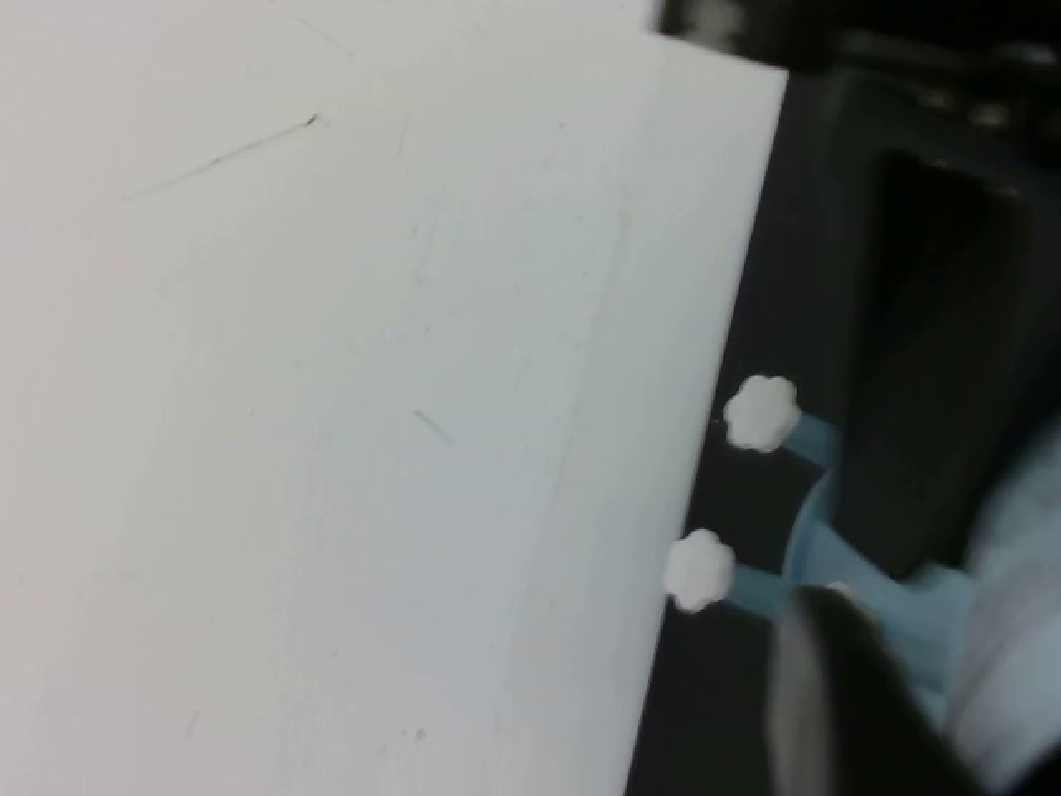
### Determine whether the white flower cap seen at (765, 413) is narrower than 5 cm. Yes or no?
yes

